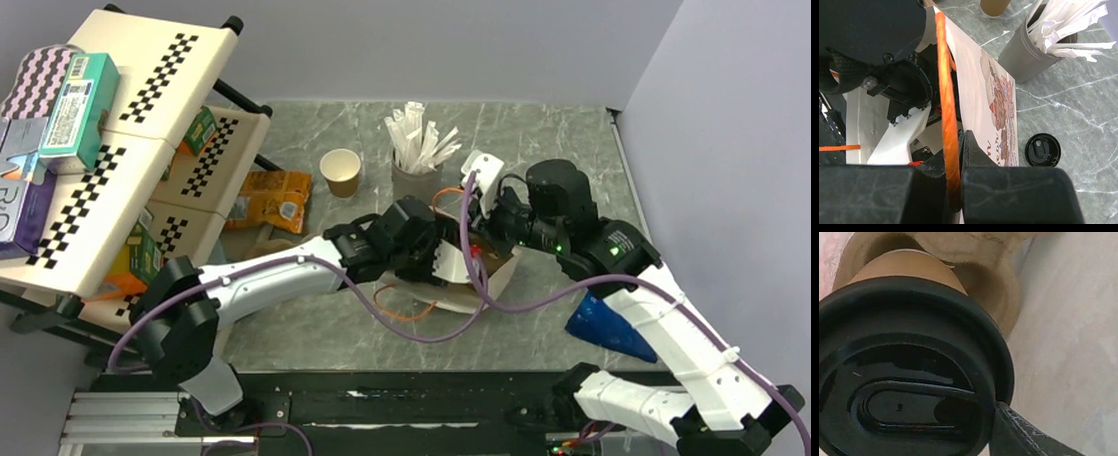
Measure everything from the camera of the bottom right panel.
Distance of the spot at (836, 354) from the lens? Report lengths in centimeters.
Roughly 11.9 centimeters.
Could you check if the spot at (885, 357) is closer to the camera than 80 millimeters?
No.
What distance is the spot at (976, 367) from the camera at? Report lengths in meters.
Roughly 0.128 meters.
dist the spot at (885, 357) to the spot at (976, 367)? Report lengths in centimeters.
Roughly 3.0 centimeters.
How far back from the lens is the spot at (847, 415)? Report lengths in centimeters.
Roughly 13.3 centimeters.
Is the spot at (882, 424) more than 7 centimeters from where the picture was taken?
Yes.
